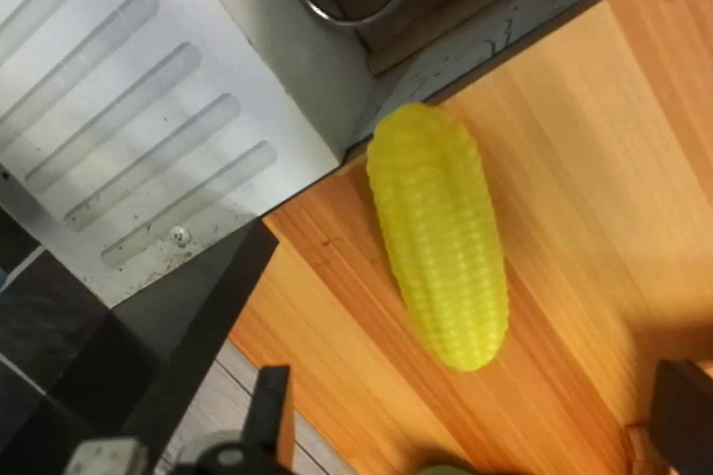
The length of the yellow corn cob is what (m)? Leave out the unit. 0.086
I'm wondering whether the yellow corn cob is less wide than 0.02 meters. Return a boolean. False
What's the depth to the yellow corn cob (m)? Leave out the unit. 0.181
